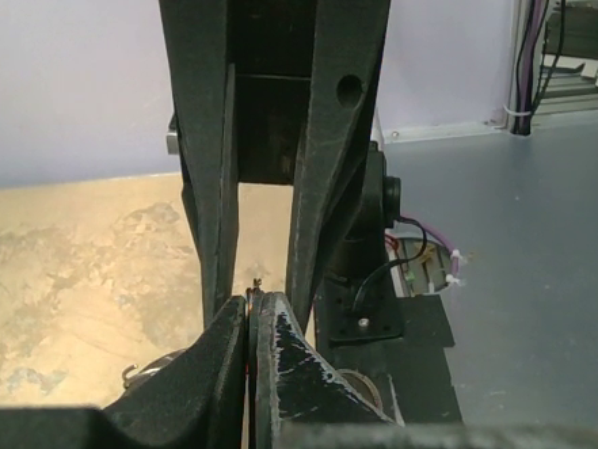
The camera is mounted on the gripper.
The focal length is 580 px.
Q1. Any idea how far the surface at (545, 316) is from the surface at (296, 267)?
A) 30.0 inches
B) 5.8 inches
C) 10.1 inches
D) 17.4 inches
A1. D

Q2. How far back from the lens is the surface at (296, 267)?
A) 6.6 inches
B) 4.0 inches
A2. A

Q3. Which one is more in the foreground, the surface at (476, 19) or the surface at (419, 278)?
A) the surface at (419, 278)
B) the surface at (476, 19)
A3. A

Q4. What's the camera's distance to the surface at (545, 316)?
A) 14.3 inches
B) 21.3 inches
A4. B

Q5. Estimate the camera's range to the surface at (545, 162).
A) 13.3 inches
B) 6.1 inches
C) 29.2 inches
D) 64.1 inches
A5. C

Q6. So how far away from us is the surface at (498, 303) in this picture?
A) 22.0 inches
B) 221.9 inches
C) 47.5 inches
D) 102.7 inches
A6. A

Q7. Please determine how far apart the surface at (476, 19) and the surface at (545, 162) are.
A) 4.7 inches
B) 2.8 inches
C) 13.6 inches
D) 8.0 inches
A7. D

